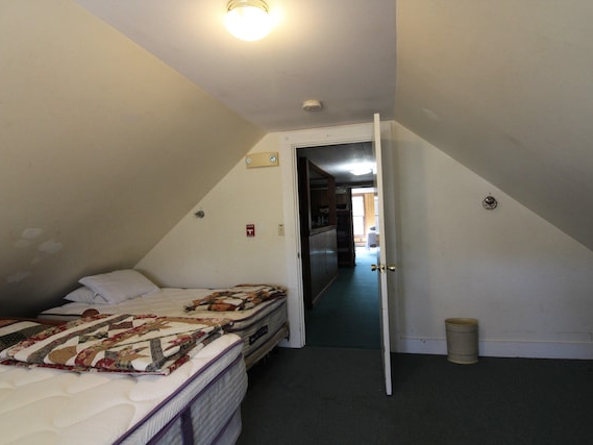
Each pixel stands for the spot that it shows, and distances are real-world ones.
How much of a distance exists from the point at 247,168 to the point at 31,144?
1.88 m

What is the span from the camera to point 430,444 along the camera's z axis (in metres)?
1.83

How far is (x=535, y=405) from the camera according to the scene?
2102mm

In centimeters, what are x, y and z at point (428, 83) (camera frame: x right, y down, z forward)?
(76, -80, 191)

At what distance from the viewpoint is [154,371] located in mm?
1343

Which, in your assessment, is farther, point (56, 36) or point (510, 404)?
point (510, 404)

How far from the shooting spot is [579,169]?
159 centimetres

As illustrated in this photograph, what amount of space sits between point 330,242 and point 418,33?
16.7 feet

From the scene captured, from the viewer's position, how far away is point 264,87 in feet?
7.21

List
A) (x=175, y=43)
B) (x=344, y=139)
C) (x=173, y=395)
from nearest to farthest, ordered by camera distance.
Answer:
1. (x=173, y=395)
2. (x=175, y=43)
3. (x=344, y=139)

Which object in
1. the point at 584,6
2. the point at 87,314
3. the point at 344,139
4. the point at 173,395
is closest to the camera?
the point at 584,6

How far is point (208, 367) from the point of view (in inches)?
57.9

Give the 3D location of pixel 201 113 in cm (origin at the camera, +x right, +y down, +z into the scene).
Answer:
(-68, -78, 240)

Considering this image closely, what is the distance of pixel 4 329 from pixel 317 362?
2.20 meters

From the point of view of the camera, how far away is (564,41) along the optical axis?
1.01 metres

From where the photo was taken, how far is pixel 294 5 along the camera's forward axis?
139 cm

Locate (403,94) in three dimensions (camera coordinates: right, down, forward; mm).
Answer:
(747, -891, 2310)

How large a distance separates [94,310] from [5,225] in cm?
92

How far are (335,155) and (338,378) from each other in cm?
326

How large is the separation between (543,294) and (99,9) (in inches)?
137

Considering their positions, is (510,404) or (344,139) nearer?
(510,404)

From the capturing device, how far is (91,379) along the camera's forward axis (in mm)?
1383

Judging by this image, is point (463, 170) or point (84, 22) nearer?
point (84, 22)
